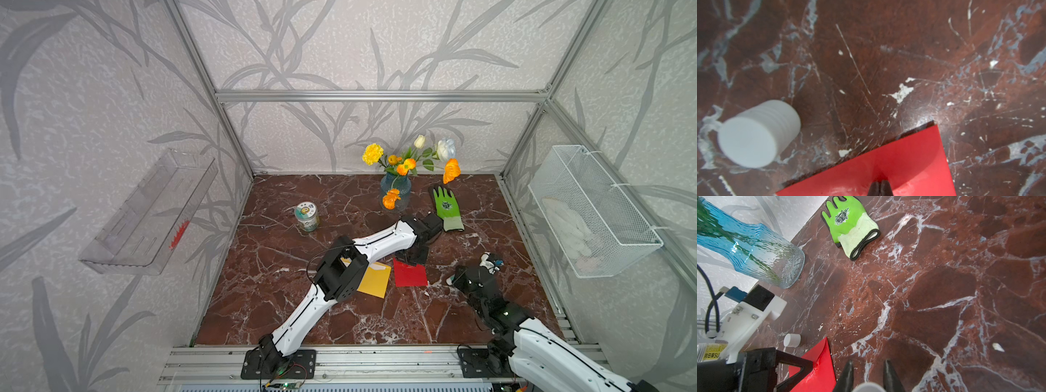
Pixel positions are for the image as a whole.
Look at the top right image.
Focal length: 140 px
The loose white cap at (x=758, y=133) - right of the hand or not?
No
